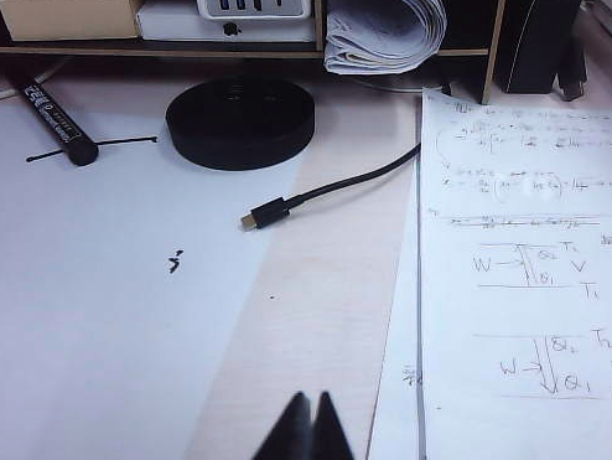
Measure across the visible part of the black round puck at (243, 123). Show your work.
Actual size ~ 9.6 cm
Edge pixels: (166, 123), (314, 123)
Apparent size = 314 - 166 = 148 px
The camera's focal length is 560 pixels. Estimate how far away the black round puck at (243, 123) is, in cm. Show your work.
Distance from the camera = focal length * actual size / apparent size = 560 * 9.6 / 148 = 36.3 cm
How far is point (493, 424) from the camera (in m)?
0.22
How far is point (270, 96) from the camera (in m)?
0.41
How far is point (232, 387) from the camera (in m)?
0.23
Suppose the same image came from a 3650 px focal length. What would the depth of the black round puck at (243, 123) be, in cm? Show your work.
Distance from the camera = focal length * actual size / apparent size = 3650 * 9.6 / 148 = 236.8 cm
